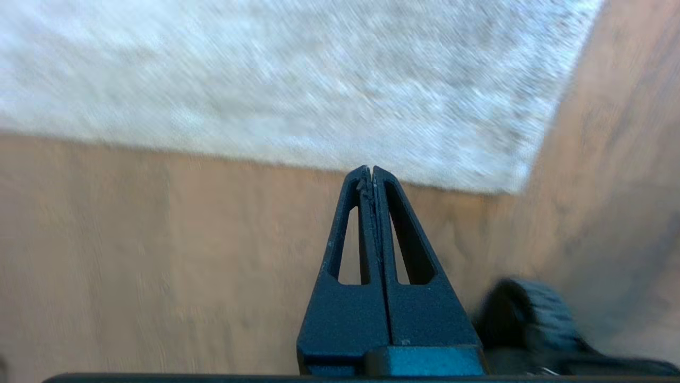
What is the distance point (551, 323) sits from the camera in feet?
1.488

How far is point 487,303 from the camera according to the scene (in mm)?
569

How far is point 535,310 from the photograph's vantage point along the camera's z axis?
1.524 ft

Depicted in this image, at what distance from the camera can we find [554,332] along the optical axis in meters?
0.443

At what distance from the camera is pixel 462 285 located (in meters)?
0.577

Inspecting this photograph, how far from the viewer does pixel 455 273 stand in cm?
56.6
